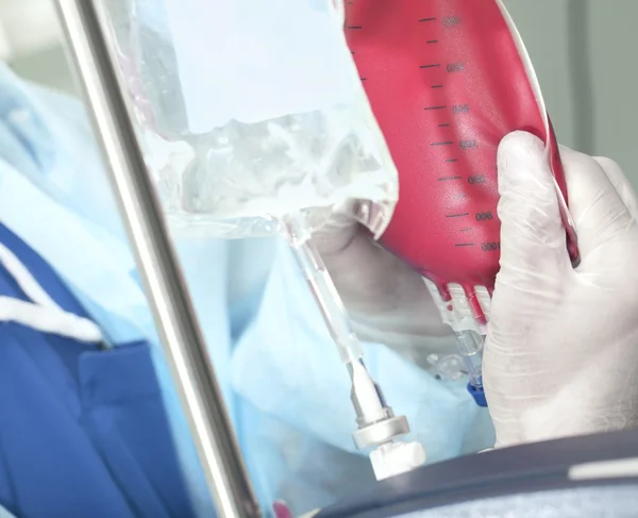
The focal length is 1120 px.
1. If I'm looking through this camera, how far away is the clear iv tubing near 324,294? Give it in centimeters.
~50.3 cm
